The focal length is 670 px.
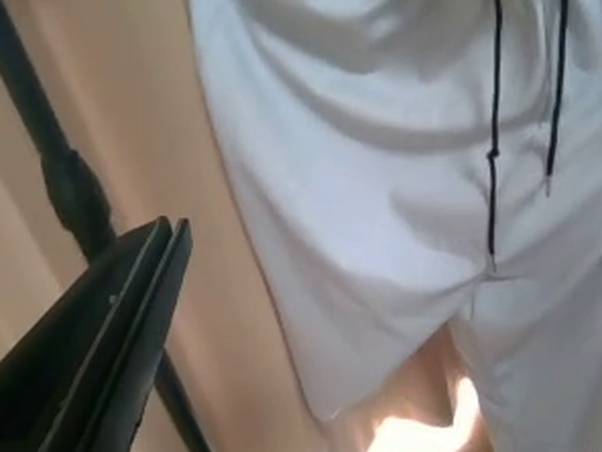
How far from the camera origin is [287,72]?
498 mm

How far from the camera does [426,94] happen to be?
1.510 ft

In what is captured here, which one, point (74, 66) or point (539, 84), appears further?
point (74, 66)

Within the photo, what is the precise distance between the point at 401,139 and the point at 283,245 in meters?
0.135

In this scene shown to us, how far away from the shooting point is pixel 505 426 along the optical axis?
2.358ft

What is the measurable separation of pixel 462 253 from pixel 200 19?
262 mm

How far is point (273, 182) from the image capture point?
0.536 metres

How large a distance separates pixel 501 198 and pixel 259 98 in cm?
19.9

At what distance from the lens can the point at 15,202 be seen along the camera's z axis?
59.3cm

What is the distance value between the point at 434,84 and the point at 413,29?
0.148ft

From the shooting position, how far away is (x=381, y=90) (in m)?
0.476

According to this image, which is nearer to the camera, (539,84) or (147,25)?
(539,84)

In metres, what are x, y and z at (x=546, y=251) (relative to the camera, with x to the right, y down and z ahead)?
(0.184, 0.019, 0.481)

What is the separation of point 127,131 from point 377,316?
27.2 centimetres

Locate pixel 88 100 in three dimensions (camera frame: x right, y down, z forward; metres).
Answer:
(-0.177, -0.105, 0.587)

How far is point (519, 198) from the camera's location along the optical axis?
1.468 ft

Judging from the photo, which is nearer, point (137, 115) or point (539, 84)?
point (539, 84)

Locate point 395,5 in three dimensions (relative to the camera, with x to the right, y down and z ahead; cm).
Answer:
(5.9, -13.6, 41.1)

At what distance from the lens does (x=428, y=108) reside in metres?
0.467

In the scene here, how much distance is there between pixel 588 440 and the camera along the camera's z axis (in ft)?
2.135

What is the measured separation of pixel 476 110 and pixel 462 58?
0.138ft
